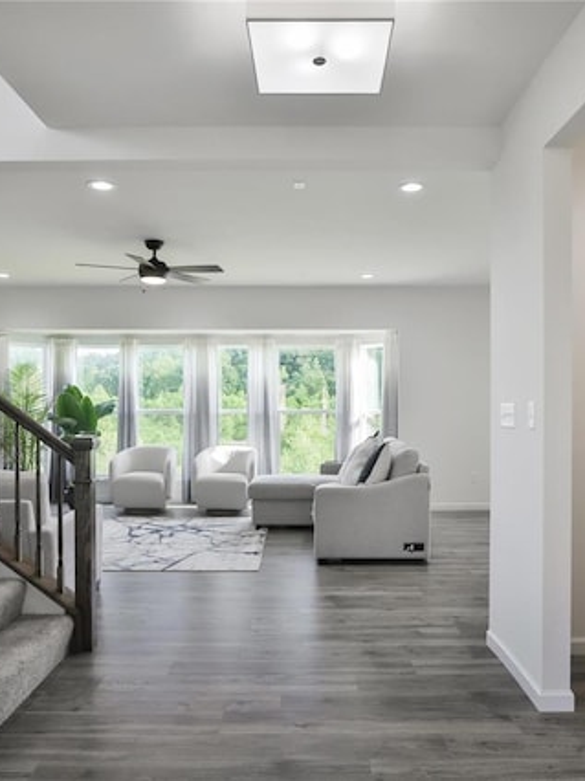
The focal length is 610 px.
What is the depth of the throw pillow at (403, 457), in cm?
504.7
